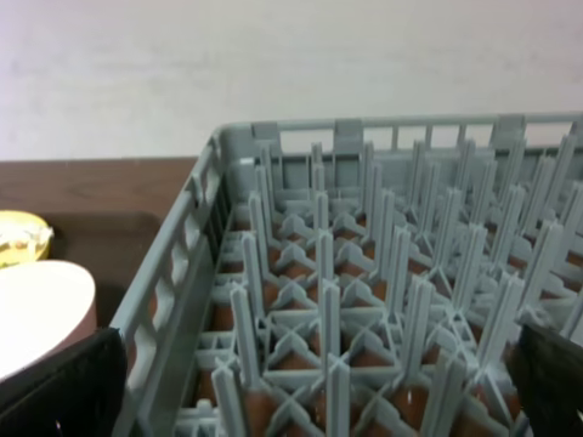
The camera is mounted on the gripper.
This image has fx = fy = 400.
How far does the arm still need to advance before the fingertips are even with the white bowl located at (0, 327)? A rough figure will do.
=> I'd say 17 centimeters.
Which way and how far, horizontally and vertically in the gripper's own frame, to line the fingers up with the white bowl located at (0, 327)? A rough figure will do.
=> Go 25 centimeters left and 14 centimeters down.
